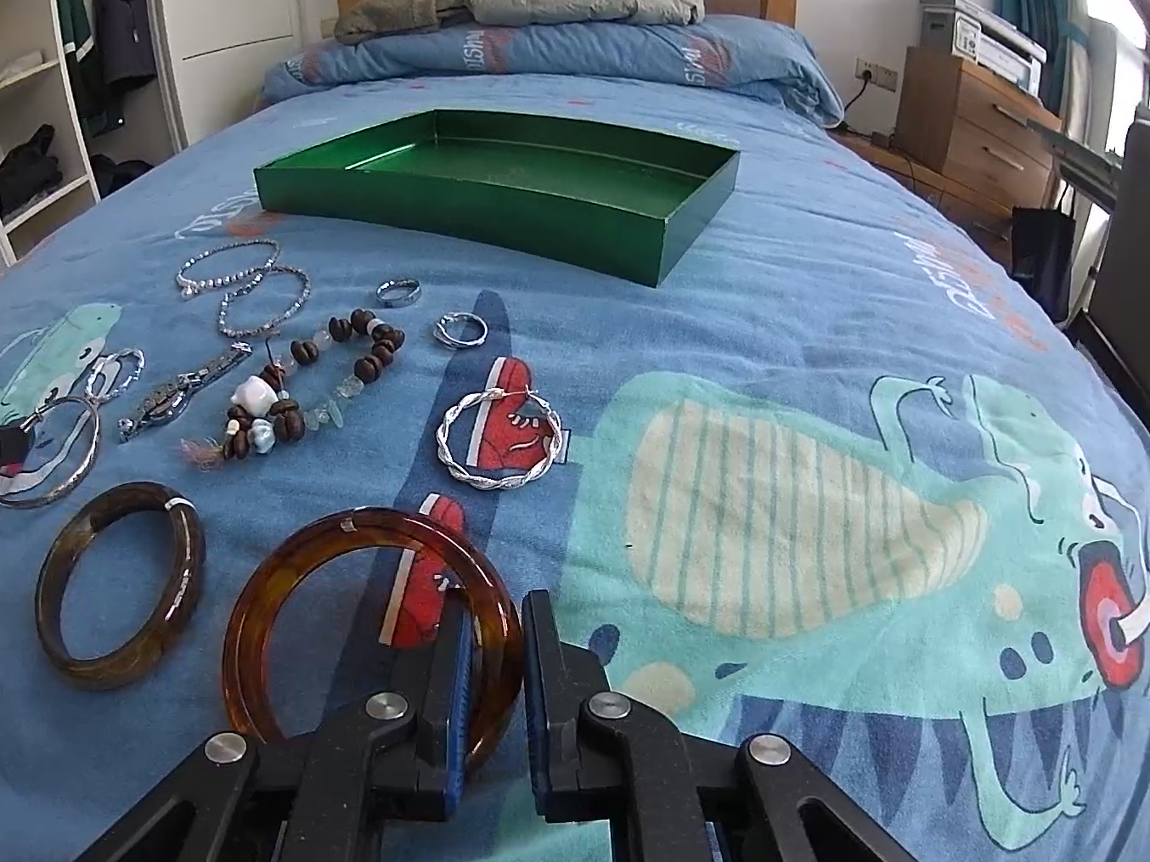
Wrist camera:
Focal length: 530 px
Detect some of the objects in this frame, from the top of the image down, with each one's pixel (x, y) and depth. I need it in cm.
- blue pillow: [767, 61], 86.7 cm
- black bag: [111, 176], 106.9 cm
- green tray: [622, 201], 30.6 cm
- silver ring: [397, 293], 22.7 cm
- silver chain bracelet: [169, 398], 19.9 cm
- brown beaded bracelet: [261, 414], 18.1 cm
- silver ring: [553, 443], 16.5 cm
- dark brown bangle: [141, 653], 11.8 cm

